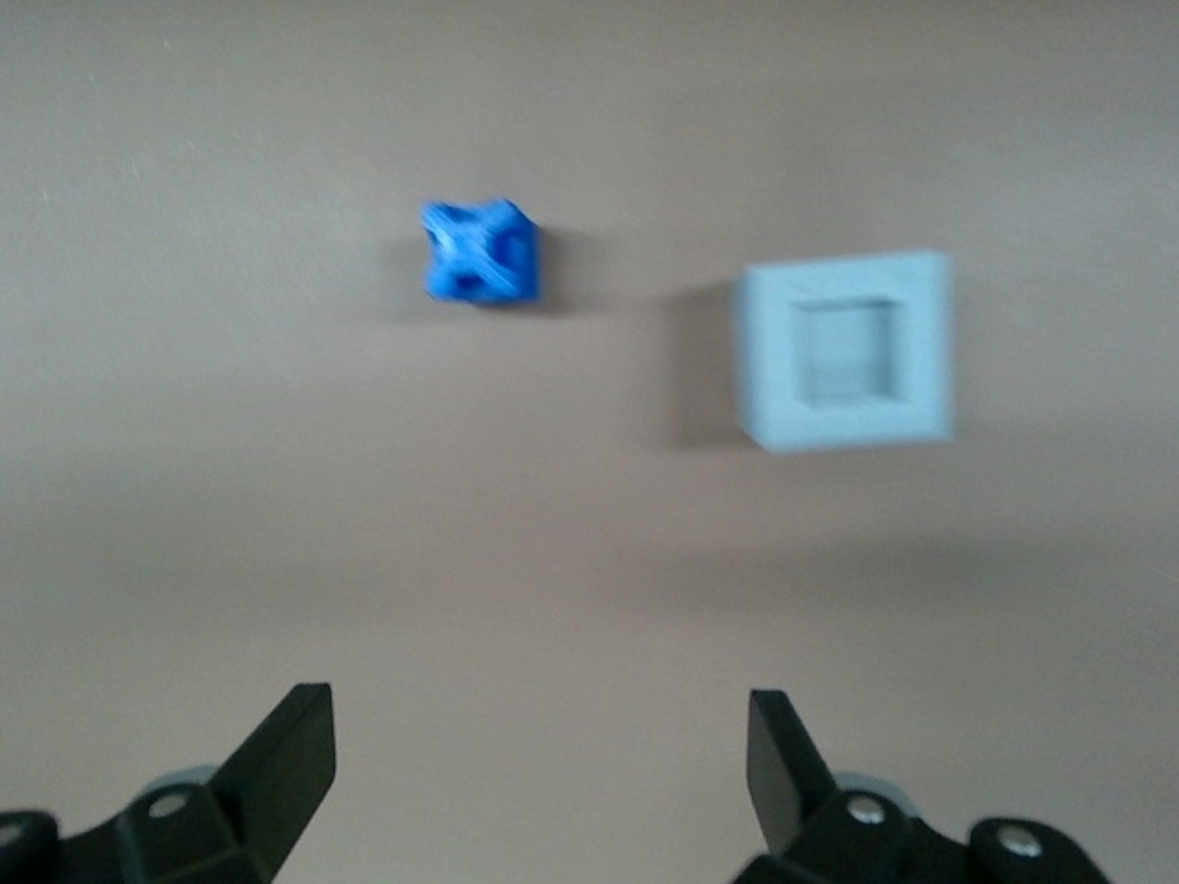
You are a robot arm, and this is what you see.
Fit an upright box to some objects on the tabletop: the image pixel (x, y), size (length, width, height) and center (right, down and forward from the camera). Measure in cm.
1. blue plastic star block: [483, 255]; [5.5, 4.9, 7.1]; [-5.4, -9.9, 38.1] cm
2. light blue square block: [855, 350]; [10.4, 9.7, 6.6]; [13.6, -4.7, 38.2] cm

